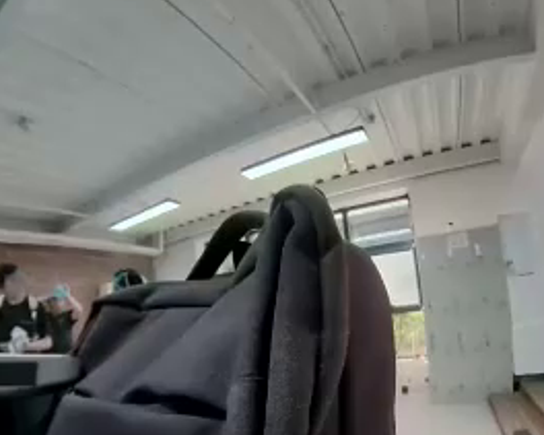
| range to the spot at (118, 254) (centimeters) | 514 |
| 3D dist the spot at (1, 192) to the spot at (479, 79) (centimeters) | 507 |
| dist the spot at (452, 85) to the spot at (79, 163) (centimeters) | 364 |
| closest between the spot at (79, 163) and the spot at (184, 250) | spot at (79, 163) |
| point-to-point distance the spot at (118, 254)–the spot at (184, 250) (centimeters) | 120 |
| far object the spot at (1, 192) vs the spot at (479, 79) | spot at (1, 192) |
